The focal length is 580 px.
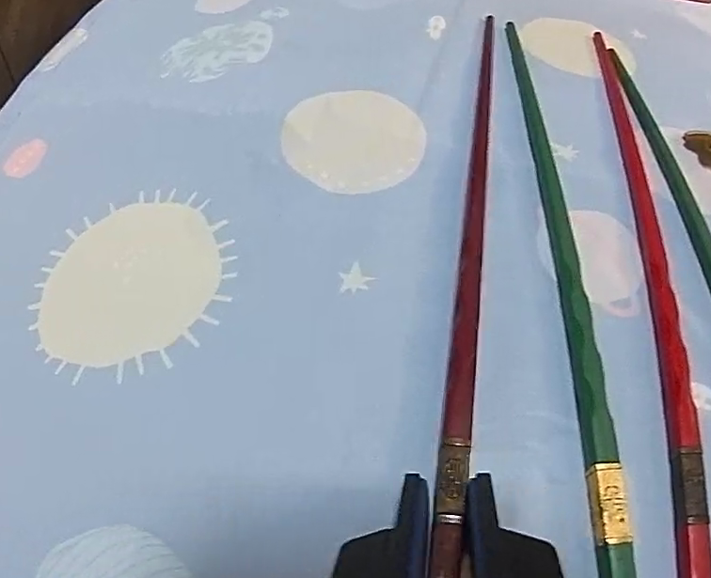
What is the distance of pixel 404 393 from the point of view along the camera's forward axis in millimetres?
140

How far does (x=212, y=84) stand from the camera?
219mm

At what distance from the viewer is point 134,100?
218 millimetres

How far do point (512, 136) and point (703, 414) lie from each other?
11.4 cm

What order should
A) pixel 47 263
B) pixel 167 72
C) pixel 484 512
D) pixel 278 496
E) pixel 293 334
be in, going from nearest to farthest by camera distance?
pixel 484 512, pixel 278 496, pixel 293 334, pixel 47 263, pixel 167 72

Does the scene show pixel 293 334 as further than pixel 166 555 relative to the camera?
Yes

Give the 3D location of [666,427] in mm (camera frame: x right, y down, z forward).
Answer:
(78, 35, 129)

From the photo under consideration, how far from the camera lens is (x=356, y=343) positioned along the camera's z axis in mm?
149

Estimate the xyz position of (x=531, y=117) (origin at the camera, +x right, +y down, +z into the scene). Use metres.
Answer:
(0.062, -0.064, 0.197)

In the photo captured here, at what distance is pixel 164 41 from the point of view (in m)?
0.244

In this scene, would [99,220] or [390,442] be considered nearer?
[390,442]

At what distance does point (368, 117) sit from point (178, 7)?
0.470ft

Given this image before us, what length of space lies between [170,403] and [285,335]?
0.115 feet

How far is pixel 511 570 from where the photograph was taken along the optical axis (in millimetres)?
85

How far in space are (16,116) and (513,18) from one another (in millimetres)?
233

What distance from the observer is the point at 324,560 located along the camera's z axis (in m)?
0.117

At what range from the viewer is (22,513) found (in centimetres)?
12.4

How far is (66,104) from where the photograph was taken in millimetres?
221

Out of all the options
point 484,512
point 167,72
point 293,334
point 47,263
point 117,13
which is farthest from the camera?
point 117,13

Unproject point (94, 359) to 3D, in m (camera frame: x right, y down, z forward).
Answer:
(-0.074, 0.018, 0.150)

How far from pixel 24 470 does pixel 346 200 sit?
12.3 centimetres

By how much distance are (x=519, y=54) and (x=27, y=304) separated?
8.17 inches

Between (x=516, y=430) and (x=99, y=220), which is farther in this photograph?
(x=99, y=220)
